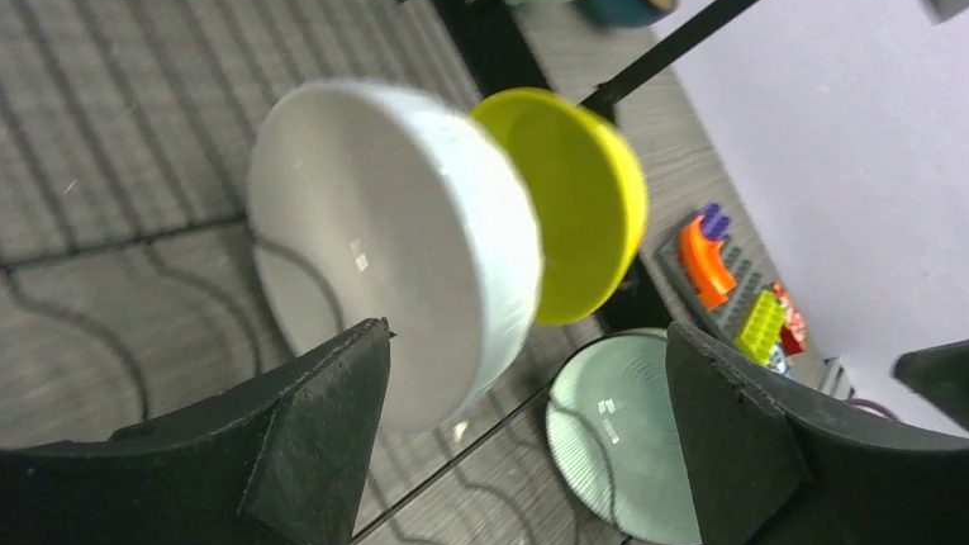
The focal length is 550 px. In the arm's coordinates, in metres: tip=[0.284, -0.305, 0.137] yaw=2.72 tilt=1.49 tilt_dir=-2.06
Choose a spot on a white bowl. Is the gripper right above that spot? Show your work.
White bowl: at (392, 216)
Spot straight below the gripper: (479, 359)
Error right in the image ~ -0.033 m
Error up in the image ~ 0.040 m
Image right, in the arm's axes = (cos(yaw), sin(yaw)) = (cos(2.72), sin(2.72)) = (-0.912, 0.409)
Image up, in the arm's axes = (-sin(yaw), cos(yaw)) = (-0.409, -0.912)
Move = error right * image right + error up * image up = -0.033 * (-0.912, 0.409) + 0.040 * (-0.409, -0.912) = (0.014, -0.050) m
New position = tip + move = (0.284, -0.305) + (0.014, -0.050) = (0.298, -0.355) m
Distance to move = sqrt(0.014**2 + (-0.050)**2) = 0.052 m
Lined up (within 0.02 m)? 0.052 >= 0.02, so no
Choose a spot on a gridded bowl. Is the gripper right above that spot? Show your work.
Gridded bowl: at (612, 427)
Spot straight below the gripper: (479, 359)
Error right in the image ~ 0.147 m
Error up in the image ~ 0.029 m (measured parallel to the ground, though from here the point appears below the landing spot)
Image right, in the arm's axes = (cos(yaw), sin(yaw)) = (cos(2.72), sin(2.72)) = (-0.912, 0.409)
Image up, in the arm's axes = (-sin(yaw), cos(yaw)) = (-0.409, -0.912)
Move = error right * image right + error up * image up = 0.147 * (-0.912, 0.409) + 0.029 * (-0.409, -0.912) = (-0.146, 0.034) m
New position = tip + move = (0.284, -0.305) + (-0.146, 0.034) = (0.138, -0.271) m
Distance to move = sqrt((-0.146)**2 + 0.034**2) = 0.150 m
Lined up (within 0.02 m)? 0.150 >= 0.02, so no
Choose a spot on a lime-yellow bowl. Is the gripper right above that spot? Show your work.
Lime-yellow bowl: at (568, 148)
Spot straight below the gripper: (479, 359)
Error right in the image ~ 0.042 m
Error up in the image ~ 0.119 m
Image right, in the arm's axes = (cos(yaw), sin(yaw)) = (cos(2.72), sin(2.72)) = (-0.912, 0.409)
Image up, in the arm's axes = (-sin(yaw), cos(yaw)) = (-0.409, -0.912)
Move = error right * image right + error up * image up = 0.042 * (-0.912, 0.409) + 0.119 * (-0.409, -0.912) = (-0.087, -0.091) m
New position = tip + move = (0.284, -0.305) + (-0.087, -0.091) = (0.197, -0.396) m
Distance to move = sqrt((-0.087)**2 + (-0.091)**2) = 0.126 m
Lined up (within 0.02 m)? 0.126 >= 0.02, so no
